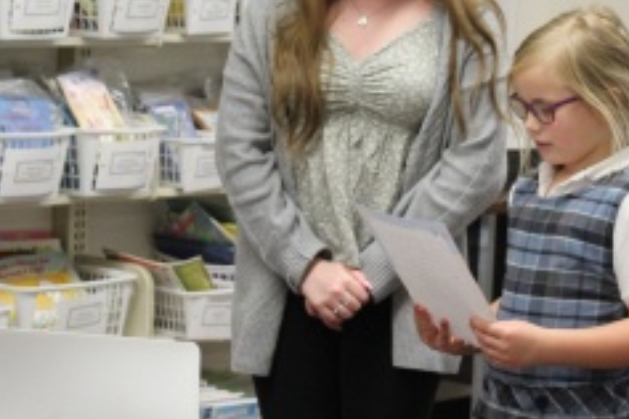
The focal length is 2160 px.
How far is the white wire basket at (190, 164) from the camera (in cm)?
439.5
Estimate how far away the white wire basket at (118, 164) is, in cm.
419.9
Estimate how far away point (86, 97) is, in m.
4.254
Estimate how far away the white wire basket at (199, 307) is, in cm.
443.4
